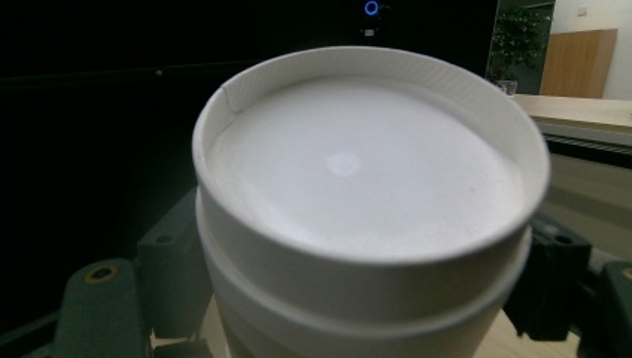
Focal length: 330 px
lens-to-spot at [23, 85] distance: 92cm
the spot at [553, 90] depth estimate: 362cm
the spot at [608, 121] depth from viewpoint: 118cm
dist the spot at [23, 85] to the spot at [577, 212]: 199cm
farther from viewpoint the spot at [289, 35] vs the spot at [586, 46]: The spot at [586, 46]
